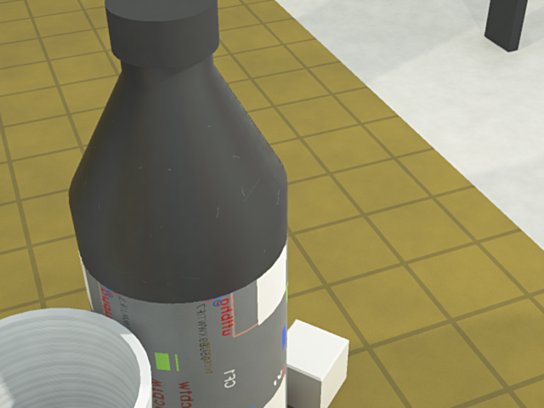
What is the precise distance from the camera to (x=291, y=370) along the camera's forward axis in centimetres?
32.4

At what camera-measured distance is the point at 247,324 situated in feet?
0.785

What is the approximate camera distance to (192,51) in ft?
0.654

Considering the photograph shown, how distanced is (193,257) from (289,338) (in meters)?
0.133

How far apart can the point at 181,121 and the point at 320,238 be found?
23.6 cm

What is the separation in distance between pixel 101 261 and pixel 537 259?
0.906 feet

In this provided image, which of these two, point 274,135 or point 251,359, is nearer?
point 251,359

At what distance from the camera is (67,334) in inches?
9.52

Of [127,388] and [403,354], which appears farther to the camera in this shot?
[403,354]

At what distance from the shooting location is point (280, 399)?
0.929 ft

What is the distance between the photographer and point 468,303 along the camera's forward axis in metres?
0.391

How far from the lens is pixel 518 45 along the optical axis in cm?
220.5

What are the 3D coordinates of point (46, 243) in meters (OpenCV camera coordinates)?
(-0.128, 0.022, 0.432)

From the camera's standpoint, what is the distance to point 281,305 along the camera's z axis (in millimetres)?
256

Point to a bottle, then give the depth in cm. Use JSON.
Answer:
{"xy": [185, 215], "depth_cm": 21.1}

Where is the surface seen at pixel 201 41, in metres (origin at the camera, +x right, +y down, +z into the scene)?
(-0.018, -0.043, 0.200)

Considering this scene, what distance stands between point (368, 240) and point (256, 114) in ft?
0.517
